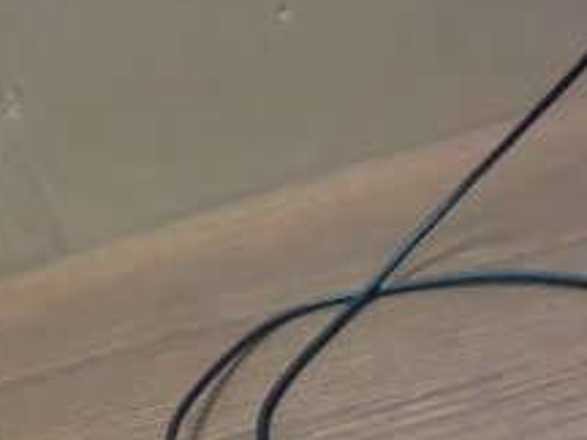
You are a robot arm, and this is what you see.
What distance separates point (572, 414) from the camera?
A. 37 centimetres
B. 23 centimetres
A
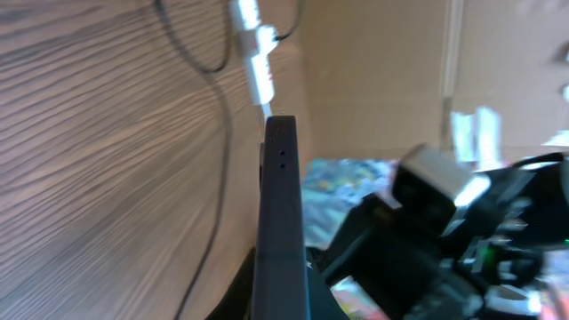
What distance separates point (184, 136) from the camera?
A. 41 centimetres
B. 86 centimetres
A
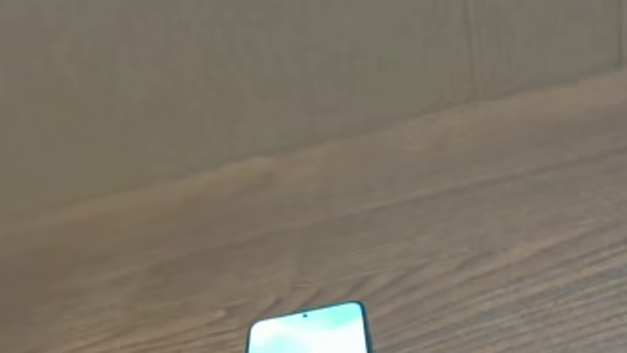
What distance separates point (111, 86) from the camera?
A. 38 centimetres
B. 59 centimetres
B
